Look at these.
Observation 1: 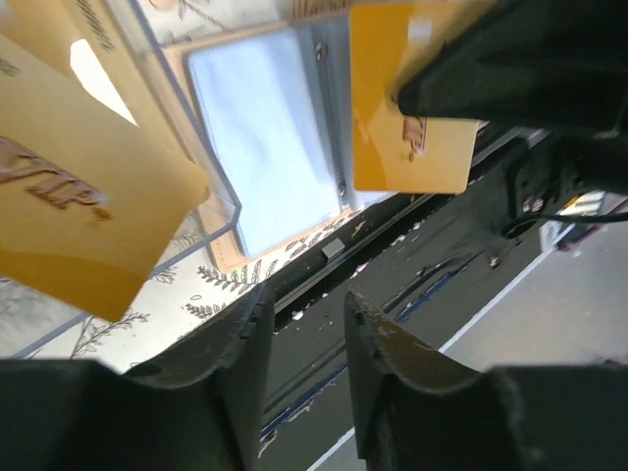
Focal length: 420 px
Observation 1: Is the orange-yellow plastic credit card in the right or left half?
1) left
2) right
1

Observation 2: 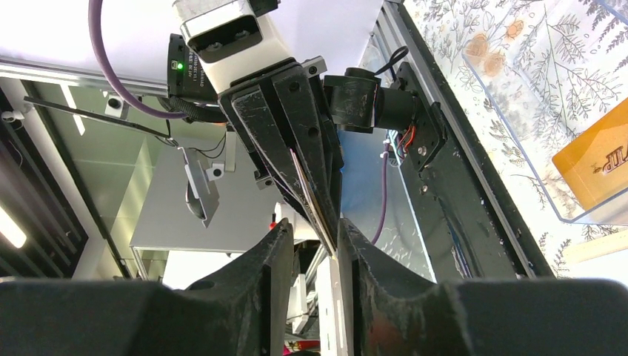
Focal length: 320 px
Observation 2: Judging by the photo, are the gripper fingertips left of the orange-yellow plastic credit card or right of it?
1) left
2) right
1

